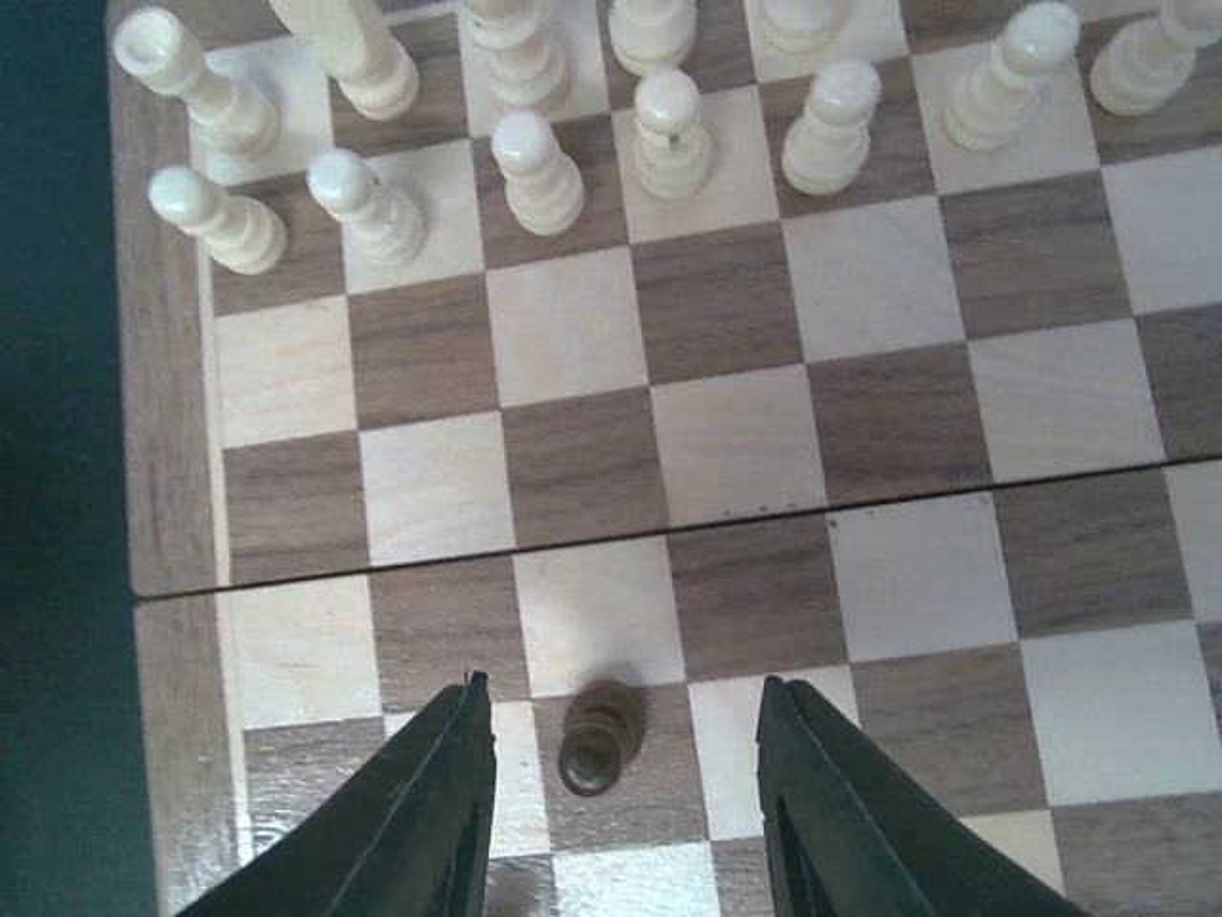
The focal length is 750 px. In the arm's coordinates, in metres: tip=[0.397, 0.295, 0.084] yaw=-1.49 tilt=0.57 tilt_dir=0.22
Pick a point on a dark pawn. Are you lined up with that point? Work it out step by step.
Dark pawn: pixel (598, 742)
Where the gripper would land: (646, 662)
Gap right in the image: about -0.006 m
Gap up in the image: about -0.010 m
Image right, in the arm's axes = (cos(yaw), sin(yaw)) = (cos(-1.49), sin(-1.49)) = (0.081, -0.997)
Image up, in the arm's axes = (-sin(yaw), cos(yaw)) = (0.997, 0.081)
Move = gap right * image right + gap up * image up = -0.006 * (0.081, -0.997) + (-0.010) * (0.997, 0.081) = (-0.010, 0.005) m
Goal = tip + move = (0.397, 0.295) + (-0.010, 0.005) = (0.387, 0.300) m
Distance to move = sqrt((-0.010)^2 + 0.005^2) = 0.011 m
Lined up (within 0.02 m)? 0.011 < 0.02, so yes
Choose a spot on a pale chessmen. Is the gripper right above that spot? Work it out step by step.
Pale chessmen: pixel (539, 176)
Where the gripper would land: (646, 662)
Gap right in the image: about -0.018 m
Gap up in the image: about 0.090 m
Image right, in the arm's axes = (cos(yaw), sin(yaw)) = (cos(-1.49), sin(-1.49)) = (0.081, -0.997)
Image up, in the arm's axes = (-sin(yaw), cos(yaw)) = (0.997, 0.081)
Move = gap right * image right + gap up * image up = -0.018 * (0.081, -0.997) + 0.090 * (0.997, 0.081) = (0.088, 0.025) m
Goal = tip + move = (0.397, 0.295) + (0.088, 0.025) = (0.485, 0.320) m
Distance to move = sqrt(0.088^2 + 0.025^2) = 0.091 m
Lined up (within 0.02 m)? 0.091 >= 0.02, so no
